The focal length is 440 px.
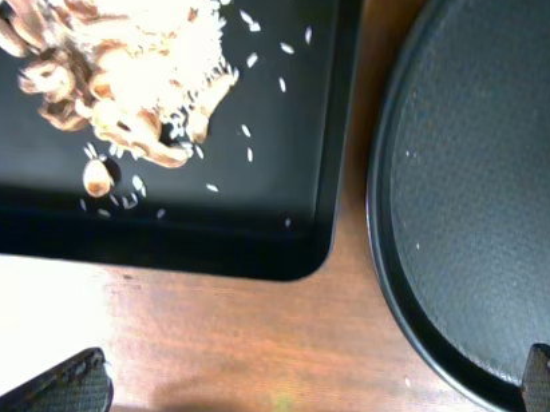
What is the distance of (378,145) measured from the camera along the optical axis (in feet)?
0.74

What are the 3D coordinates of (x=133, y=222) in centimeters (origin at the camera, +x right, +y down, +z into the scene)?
(-8.4, 1.0, 27.0)

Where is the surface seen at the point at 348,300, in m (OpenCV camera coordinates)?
(0.048, 0.061, 0.278)

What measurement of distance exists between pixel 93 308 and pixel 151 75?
161 millimetres

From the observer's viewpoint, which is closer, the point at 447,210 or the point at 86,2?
the point at 86,2

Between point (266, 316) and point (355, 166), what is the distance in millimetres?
116

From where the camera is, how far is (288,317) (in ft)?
0.94

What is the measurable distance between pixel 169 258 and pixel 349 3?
0.16 m

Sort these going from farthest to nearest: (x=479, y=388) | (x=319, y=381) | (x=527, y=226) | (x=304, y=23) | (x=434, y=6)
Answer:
(x=319, y=381) → (x=479, y=388) → (x=527, y=226) → (x=304, y=23) → (x=434, y=6)

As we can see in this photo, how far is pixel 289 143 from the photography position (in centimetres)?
24.6

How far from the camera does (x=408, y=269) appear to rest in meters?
0.26

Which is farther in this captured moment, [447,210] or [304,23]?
[447,210]

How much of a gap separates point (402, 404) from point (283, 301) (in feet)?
0.40

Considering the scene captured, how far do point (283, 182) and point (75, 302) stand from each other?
6.40 inches

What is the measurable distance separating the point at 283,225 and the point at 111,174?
103 millimetres

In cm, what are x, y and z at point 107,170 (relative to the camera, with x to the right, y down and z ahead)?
(-9.5, -2.0, 26.1)

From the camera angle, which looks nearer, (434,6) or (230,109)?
(434,6)

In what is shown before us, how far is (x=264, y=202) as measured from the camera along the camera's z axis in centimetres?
25.8

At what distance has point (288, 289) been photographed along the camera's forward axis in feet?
0.92

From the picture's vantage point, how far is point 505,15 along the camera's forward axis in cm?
21.2

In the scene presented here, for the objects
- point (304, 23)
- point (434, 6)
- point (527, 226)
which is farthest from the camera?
point (527, 226)

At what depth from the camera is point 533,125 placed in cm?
22.8

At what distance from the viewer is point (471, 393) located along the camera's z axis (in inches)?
10.52
